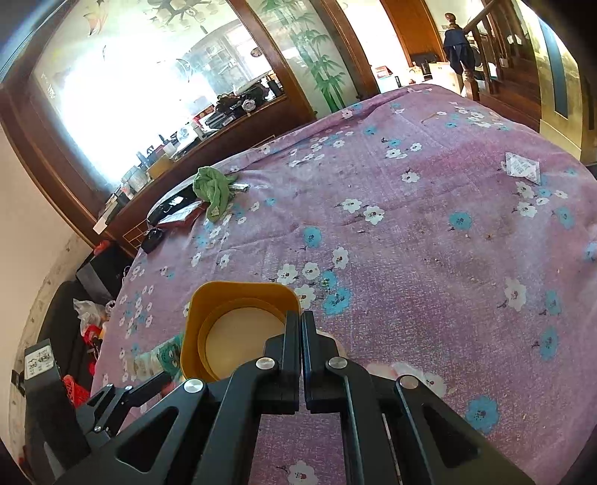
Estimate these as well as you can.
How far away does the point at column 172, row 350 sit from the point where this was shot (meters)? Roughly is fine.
Around 0.20 metres
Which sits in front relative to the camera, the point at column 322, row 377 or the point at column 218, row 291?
The point at column 322, row 377
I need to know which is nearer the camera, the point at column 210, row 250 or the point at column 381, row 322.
The point at column 381, row 322
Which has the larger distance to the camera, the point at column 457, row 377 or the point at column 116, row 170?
The point at column 116, row 170
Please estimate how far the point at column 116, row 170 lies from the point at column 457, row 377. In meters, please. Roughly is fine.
Around 1.44 metres
